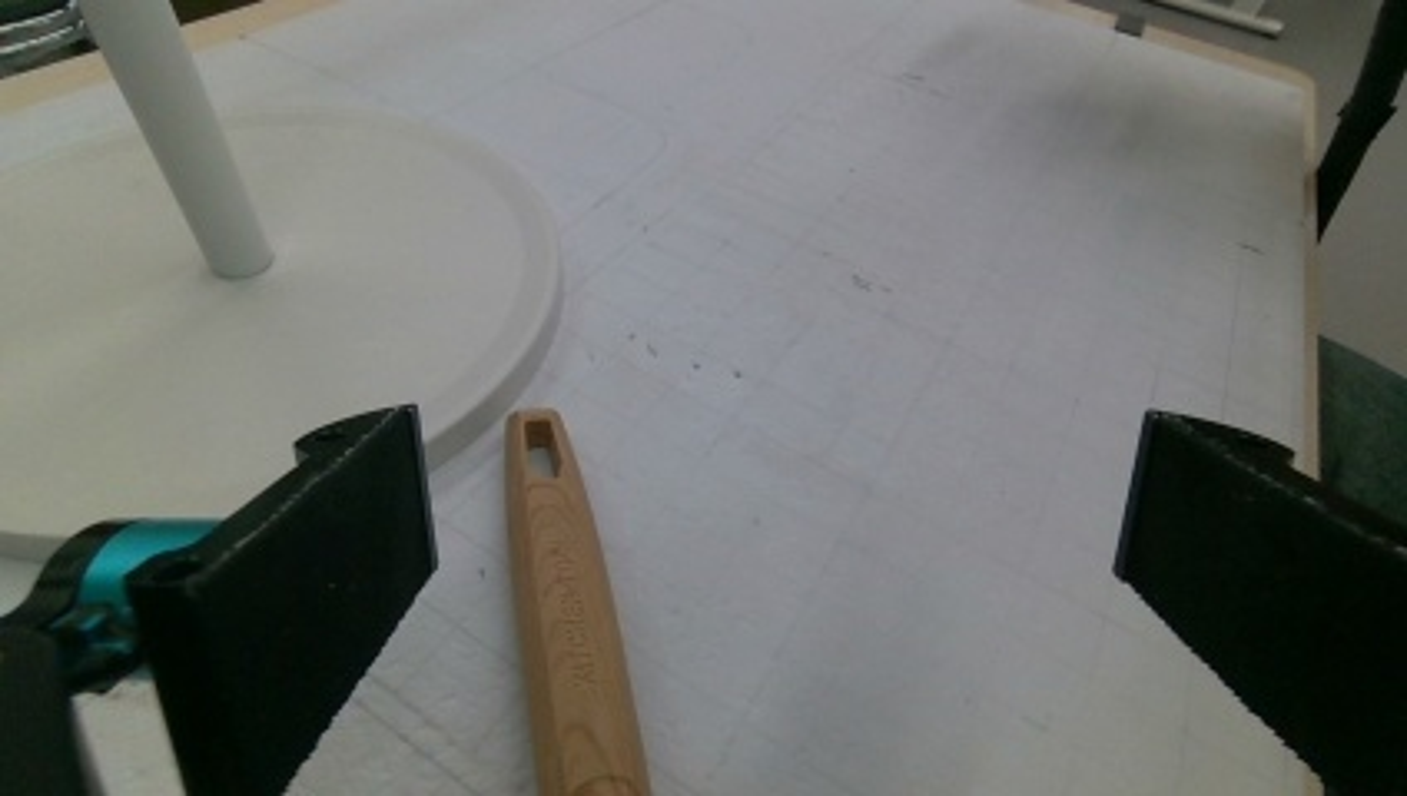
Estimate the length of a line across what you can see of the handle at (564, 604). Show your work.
Physical size ≈ 2.4 cm
Edge pixels: (515, 611), (613, 598)
Size in the image = √((613 - 515)² + (611 - 598)²) = 99 px
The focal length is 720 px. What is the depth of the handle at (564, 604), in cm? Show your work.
Distance from the camera = focal length · physical size / size in the image = 720 · 2.4 / 99 = 17.5 cm
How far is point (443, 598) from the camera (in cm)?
18.4
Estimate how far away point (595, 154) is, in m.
0.33
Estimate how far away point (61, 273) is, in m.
0.23
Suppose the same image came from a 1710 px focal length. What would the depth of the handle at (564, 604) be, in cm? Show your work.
Distance from the camera = focal length · physical size / size in the image = 1710 · 2.4 / 99 = 41.5 cm
